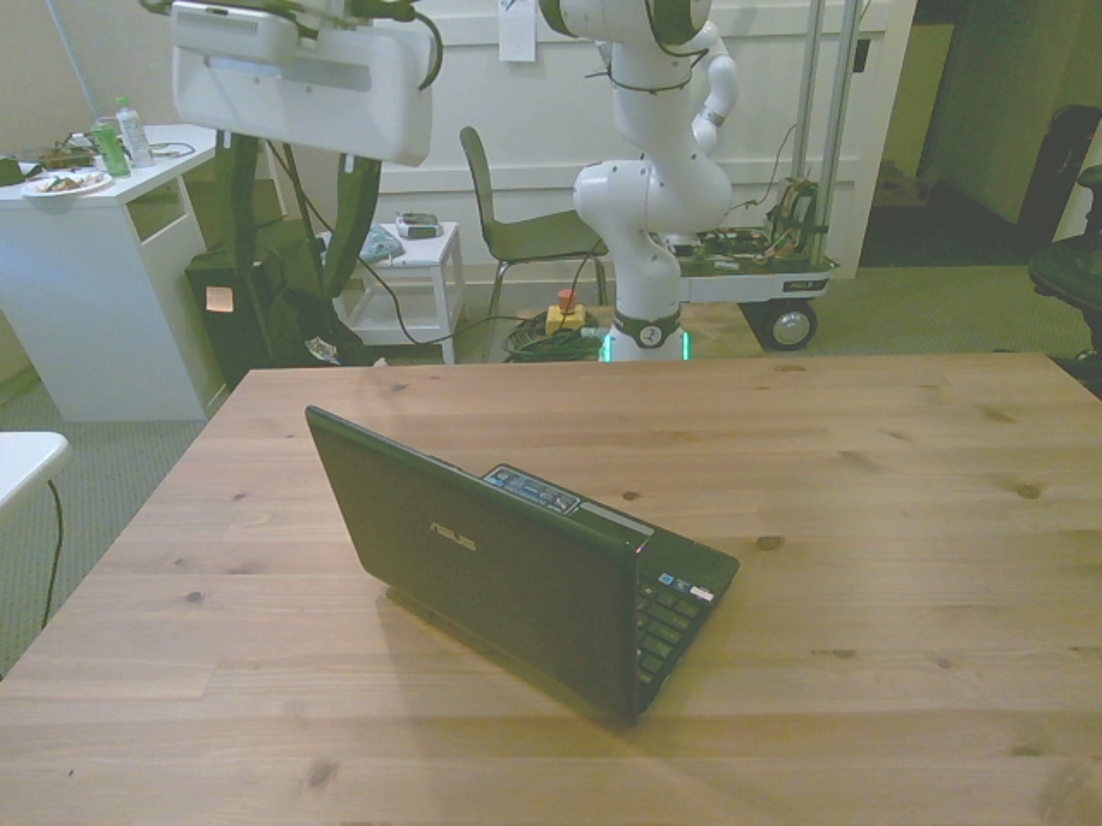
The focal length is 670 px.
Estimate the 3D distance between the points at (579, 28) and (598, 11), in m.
0.046
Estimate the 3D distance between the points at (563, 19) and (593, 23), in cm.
4.2
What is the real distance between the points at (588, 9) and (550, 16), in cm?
6.0
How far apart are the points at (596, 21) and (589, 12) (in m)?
0.012
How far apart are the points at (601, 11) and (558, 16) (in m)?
0.064
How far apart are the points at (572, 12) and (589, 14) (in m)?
0.025
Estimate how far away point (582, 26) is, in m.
0.825
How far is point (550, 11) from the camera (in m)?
0.825
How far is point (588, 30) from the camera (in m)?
0.828
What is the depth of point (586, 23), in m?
0.815
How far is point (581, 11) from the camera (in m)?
0.803
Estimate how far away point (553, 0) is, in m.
0.811
